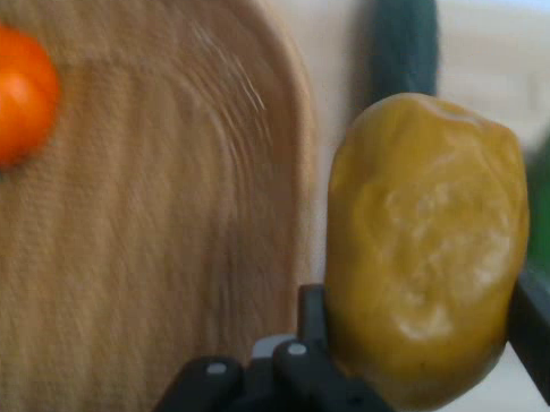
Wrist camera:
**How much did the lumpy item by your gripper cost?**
I can't tell its price from the photo.

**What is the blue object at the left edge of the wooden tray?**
It's orange, not blue; perhaps a tomato.

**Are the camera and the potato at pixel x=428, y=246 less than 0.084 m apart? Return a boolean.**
False

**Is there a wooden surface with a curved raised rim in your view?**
Yes, a wooden surface with a curved rim is in view.

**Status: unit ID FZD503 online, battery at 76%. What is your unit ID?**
My unit ID is FZD503.

